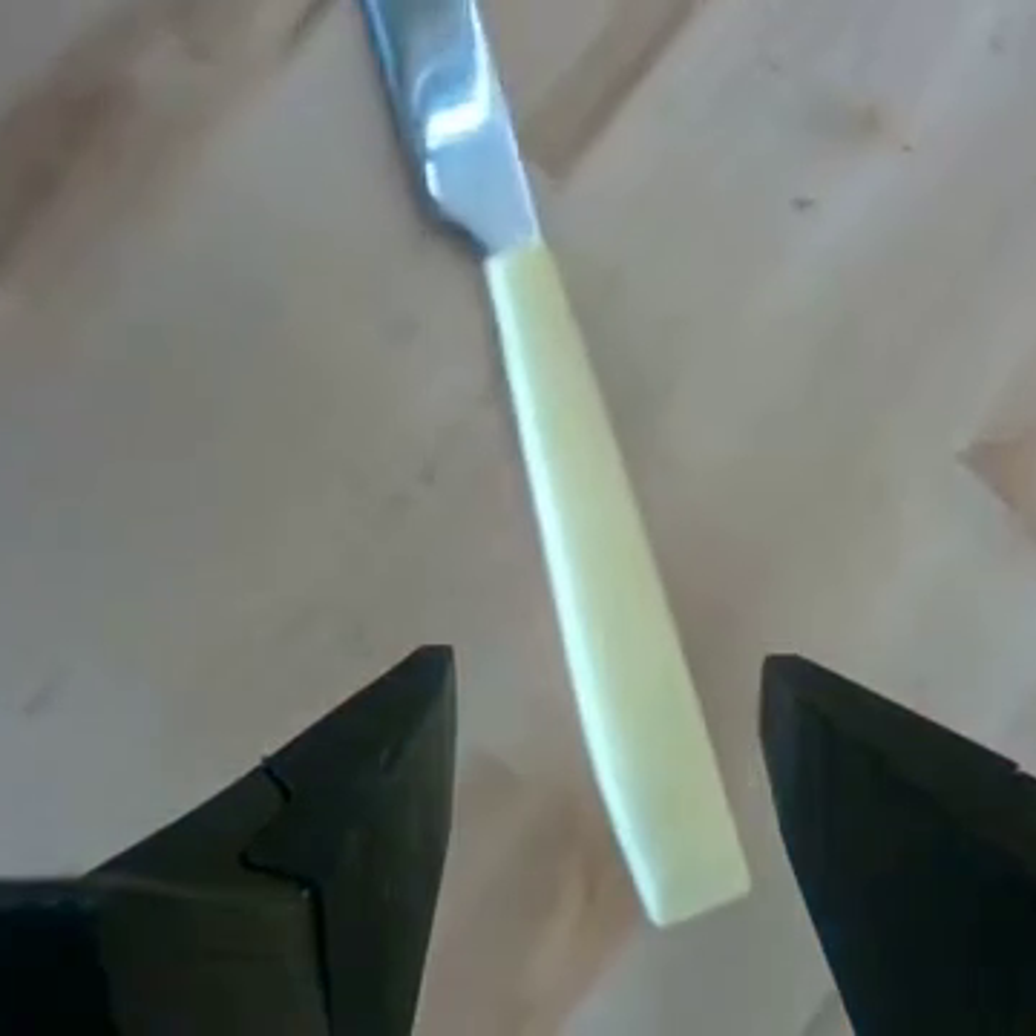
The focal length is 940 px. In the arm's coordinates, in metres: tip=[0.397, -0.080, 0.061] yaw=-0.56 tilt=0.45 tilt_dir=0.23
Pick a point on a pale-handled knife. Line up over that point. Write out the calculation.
Pale-handled knife: at (591, 620)
Spot straight below the gripper: (500, 634)
Offset right in the picture ≈ 0.012 m
Offset up in the picture ≈ 0.003 m
Picture right, in the arm's axes = (cos(yaw), sin(yaw)) = (cos(-0.56), sin(-0.56)) = (0.847, -0.531)
Picture up, in the arm's axes = (-sin(yaw), cos(yaw)) = (0.531, 0.847)
Move = offset right × picture right + offset up × picture up = 0.012 × (0.847, -0.531) + 0.003 × (0.531, 0.847) = (0.012, -0.004) m
Goal = tip + move = (0.397, -0.080) + (0.012, -0.004) = (0.409, -0.084) m
Length of the move = √(0.012² + (-0.004)²) = 0.013 m
Lined up before moving (within 0.02 m)? 0.013 < 0.02, so yes
